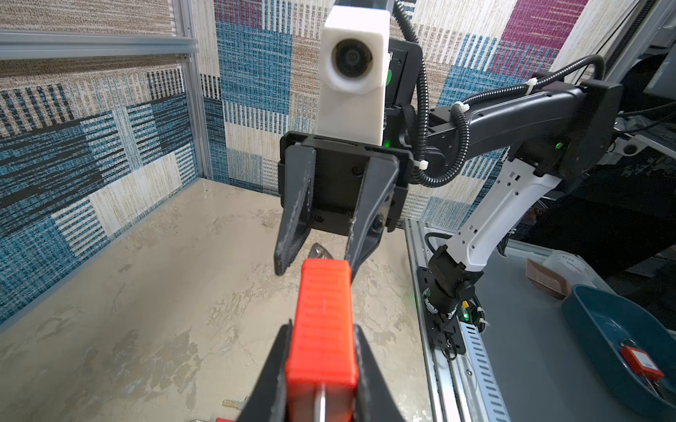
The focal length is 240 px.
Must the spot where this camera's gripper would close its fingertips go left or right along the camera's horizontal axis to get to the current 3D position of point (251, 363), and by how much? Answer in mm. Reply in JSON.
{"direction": "left", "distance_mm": 121}

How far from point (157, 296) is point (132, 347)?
0.092 metres

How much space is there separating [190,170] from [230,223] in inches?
11.29

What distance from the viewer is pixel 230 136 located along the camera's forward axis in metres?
0.788

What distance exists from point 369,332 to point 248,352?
0.231 m

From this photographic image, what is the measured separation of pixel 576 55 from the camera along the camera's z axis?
52.3cm

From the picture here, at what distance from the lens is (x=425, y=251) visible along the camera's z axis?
692 mm

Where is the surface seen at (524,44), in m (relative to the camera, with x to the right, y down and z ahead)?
(0.446, -0.331, 0.527)

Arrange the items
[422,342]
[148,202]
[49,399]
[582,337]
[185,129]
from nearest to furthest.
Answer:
[49,399], [422,342], [582,337], [148,202], [185,129]

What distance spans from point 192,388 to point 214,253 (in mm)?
266

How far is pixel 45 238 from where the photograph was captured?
0.450 m

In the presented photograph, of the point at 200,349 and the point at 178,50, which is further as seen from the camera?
the point at 178,50

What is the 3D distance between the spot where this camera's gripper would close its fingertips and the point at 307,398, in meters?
0.027

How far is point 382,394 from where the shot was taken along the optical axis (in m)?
0.065

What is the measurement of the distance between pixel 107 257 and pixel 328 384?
2.147ft

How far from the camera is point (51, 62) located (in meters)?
0.404

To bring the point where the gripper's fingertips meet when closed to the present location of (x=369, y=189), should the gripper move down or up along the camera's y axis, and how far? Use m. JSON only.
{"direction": "up", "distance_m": 0.059}

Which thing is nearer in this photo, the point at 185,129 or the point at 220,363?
the point at 220,363

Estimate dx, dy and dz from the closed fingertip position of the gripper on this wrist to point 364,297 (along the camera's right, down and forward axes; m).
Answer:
(0.091, 0.148, 0.442)

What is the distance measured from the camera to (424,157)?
9.58 inches

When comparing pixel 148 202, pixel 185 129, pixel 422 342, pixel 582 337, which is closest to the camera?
pixel 422 342

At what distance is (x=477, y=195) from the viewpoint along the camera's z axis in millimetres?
725

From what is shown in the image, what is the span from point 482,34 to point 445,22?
0.088 meters

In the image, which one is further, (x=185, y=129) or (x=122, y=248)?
(x=185, y=129)

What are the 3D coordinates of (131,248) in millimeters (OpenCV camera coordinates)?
(-442, 97, 544)

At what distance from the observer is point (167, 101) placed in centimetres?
65.8

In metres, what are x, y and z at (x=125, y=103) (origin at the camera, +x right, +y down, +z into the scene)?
(-0.459, -0.217, 0.546)
